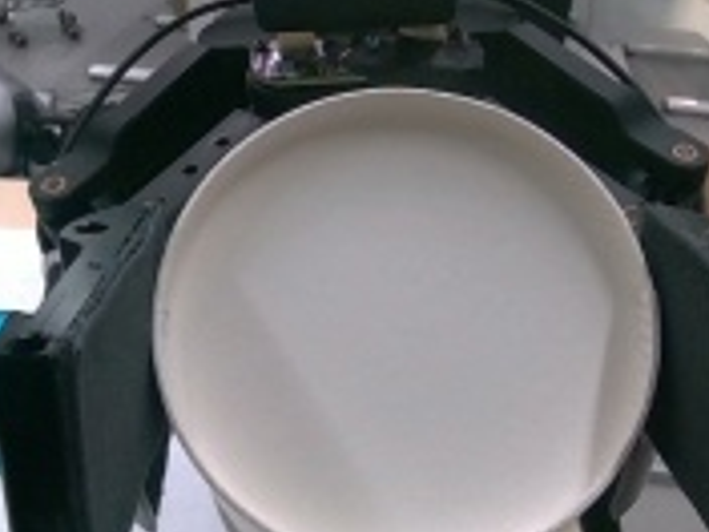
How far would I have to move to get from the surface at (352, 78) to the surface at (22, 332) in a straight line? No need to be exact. ~5 inches
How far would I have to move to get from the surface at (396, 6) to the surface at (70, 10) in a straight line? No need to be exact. ~140 inches
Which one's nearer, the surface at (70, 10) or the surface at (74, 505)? the surface at (74, 505)
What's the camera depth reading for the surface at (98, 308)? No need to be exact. ~3 inches
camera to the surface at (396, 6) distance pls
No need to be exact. ~7 inches
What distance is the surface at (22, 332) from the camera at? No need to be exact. ~3 inches
